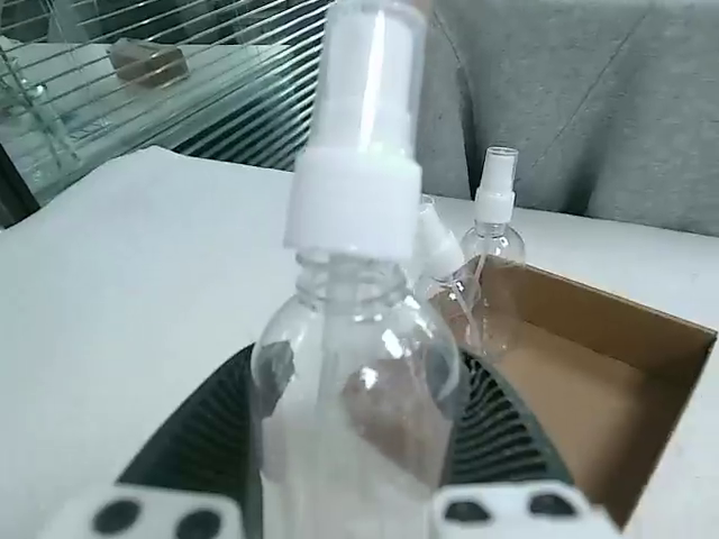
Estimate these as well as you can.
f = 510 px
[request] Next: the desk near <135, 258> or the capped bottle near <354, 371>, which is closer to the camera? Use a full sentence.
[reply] In this photo, of the desk near <135, 258> and the capped bottle near <354, 371>, the one closer to the camera is the capped bottle.
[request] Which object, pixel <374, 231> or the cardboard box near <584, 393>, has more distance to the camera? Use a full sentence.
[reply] Between pixel <374, 231> and the cardboard box near <584, 393>, the more distant from the lens is the cardboard box near <584, 393>.
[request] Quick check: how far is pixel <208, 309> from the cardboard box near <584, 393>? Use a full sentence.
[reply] distance from pixel <208, 309> to the cardboard box near <584, 393> is roughly 30.5 centimeters
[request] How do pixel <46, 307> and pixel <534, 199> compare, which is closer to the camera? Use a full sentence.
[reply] Comparing pixel <46, 307> and pixel <534, 199>, the smaller distance from the camera belongs to pixel <46, 307>.
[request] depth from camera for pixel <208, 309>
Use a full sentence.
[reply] Seen from the camera, pixel <208, 309> lies at a depth of 43.9 centimeters.
